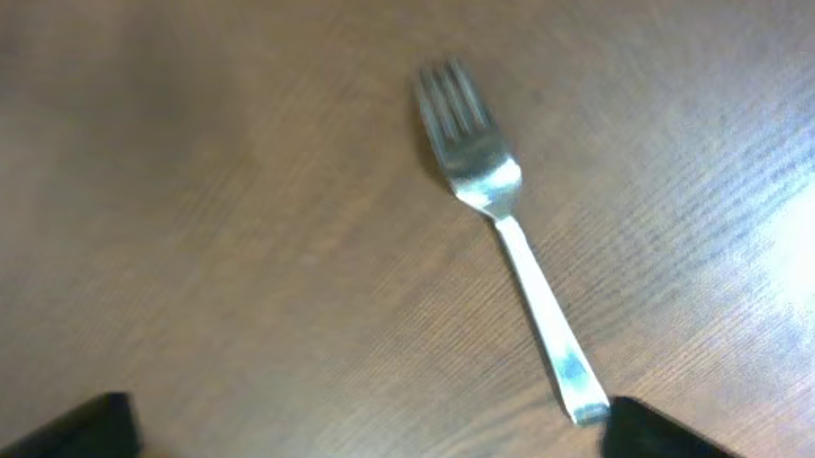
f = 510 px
- What distance is the fork from the robot's fingertips? [inches] Roughly is fine. Digits only.
= 6
